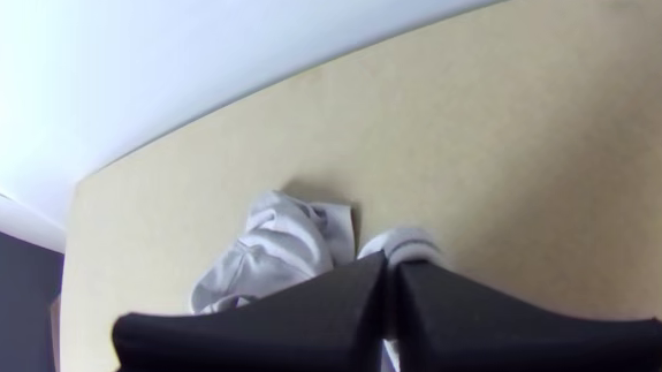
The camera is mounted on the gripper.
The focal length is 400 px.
Q: Figure out whether point (80,76) or the cloth at (276,242) is nearer the camera.
A: the cloth at (276,242)
Q: So how far away from us is point (279,281) in this picture? I need it in cm. No need to be exact.
A: roughly 29 centimetres
Q: How far away does point (640,106) sit from the point where this was shot? I need it in cm. No need to be exact.
A: roughly 21 centimetres
Q: Point (157,139) vs point (459,12), which is nearer the lens?
A: point (459,12)
